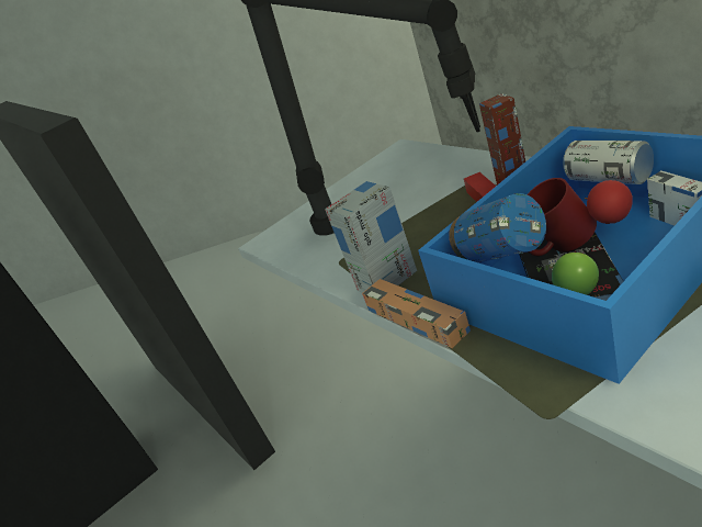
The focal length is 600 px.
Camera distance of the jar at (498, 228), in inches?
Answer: approximately 31.3 inches
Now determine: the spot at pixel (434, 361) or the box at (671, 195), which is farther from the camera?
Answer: the spot at pixel (434, 361)
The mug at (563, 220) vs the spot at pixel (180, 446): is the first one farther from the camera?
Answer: no
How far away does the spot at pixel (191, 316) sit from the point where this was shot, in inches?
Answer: approximately 66.6 inches
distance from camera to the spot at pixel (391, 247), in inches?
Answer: approximately 39.8 inches
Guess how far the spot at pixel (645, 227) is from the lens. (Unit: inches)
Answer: approximately 37.5 inches
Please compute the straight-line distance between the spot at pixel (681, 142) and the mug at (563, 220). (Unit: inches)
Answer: approximately 9.0 inches
